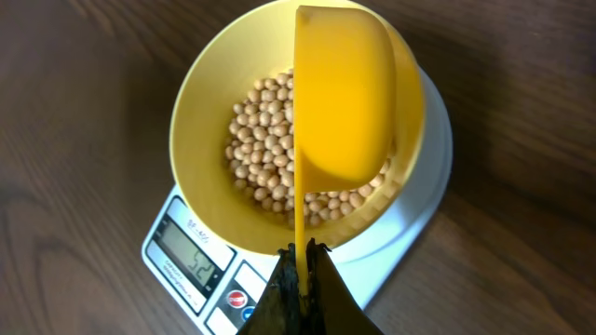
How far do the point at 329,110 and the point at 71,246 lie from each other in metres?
0.31

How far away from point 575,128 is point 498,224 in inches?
2.61

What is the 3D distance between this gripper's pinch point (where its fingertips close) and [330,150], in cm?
4.1

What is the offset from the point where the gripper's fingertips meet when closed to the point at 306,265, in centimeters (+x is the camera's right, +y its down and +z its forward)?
(0.3, -0.9, -1.6)

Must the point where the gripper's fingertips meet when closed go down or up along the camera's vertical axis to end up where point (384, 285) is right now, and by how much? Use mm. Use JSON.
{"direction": "down", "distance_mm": 37}

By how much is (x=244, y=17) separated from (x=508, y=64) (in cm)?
15.9

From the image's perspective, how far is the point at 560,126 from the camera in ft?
0.55

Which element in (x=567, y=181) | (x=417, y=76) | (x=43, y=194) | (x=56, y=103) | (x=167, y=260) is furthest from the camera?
(x=56, y=103)

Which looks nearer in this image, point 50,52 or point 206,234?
point 206,234

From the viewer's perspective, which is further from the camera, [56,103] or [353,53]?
[56,103]

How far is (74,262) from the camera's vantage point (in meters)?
0.28

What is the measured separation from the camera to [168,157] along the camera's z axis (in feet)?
0.86

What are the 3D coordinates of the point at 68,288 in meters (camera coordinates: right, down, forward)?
(-0.206, 0.112, 0.272)

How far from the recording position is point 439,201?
16.2 centimetres

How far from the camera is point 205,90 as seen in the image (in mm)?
162

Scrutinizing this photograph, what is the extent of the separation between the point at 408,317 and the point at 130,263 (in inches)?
8.61

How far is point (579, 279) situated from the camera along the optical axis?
5.94 inches

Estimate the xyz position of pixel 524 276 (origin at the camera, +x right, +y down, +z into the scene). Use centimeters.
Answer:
(12.2, 5.9, 15.9)

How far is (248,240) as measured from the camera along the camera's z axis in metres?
0.13

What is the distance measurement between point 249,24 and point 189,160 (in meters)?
0.07

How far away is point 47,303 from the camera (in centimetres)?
27.8

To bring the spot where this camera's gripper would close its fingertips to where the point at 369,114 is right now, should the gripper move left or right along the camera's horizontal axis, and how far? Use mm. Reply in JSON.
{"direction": "right", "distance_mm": 22}

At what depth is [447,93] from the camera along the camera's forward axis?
0.625ft

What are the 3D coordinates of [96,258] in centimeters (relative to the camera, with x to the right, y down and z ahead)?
(-17.7, 8.2, 26.7)

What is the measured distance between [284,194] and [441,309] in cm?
11.1

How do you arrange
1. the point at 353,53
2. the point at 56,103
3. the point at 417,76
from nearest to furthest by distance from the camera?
the point at 353,53, the point at 417,76, the point at 56,103
